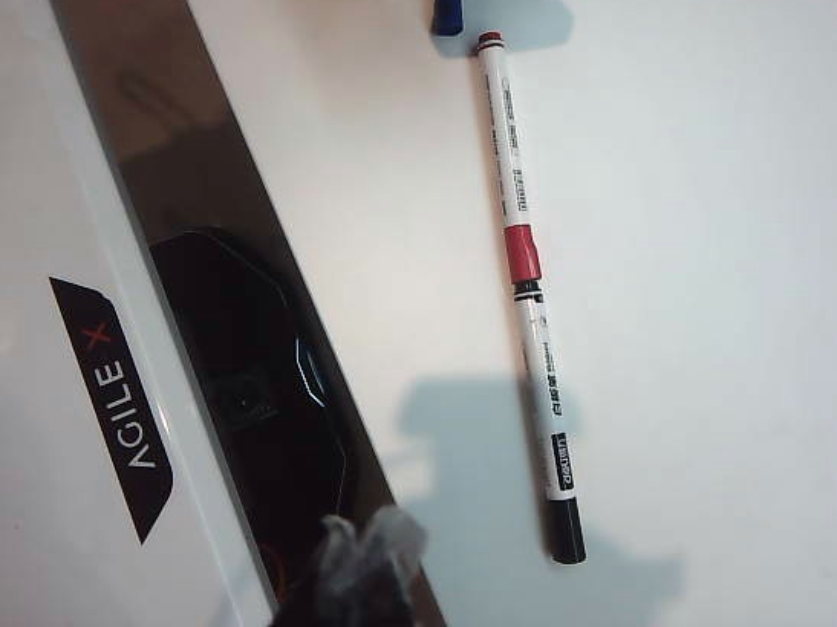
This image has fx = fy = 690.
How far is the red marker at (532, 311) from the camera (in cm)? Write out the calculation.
Real span ≈ 29.0 cm
Edge pixels: (490, 32), (571, 561)
Apparent span = √((571 - 490)² + (561 - 32)²) = 535 px
Depth = focal length × real span / apparent span = 690 × 29.0 / 535 = 37.4 cm
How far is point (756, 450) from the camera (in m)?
0.381
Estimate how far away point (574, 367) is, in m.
0.385
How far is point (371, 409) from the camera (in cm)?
37.8
